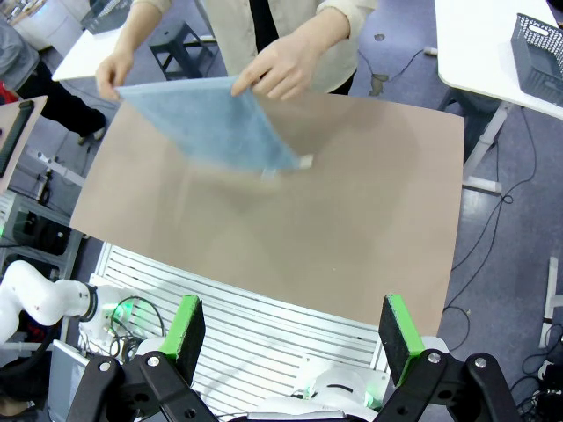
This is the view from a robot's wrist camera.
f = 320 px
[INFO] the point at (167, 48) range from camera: 6.5 feet.
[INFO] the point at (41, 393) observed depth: 5.2 feet.
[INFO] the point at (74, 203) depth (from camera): 7.1 feet.
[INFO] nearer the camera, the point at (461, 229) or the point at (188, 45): The point at (461, 229).
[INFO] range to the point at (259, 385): 2.7 feet.
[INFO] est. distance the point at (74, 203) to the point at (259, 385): 7.1 feet.
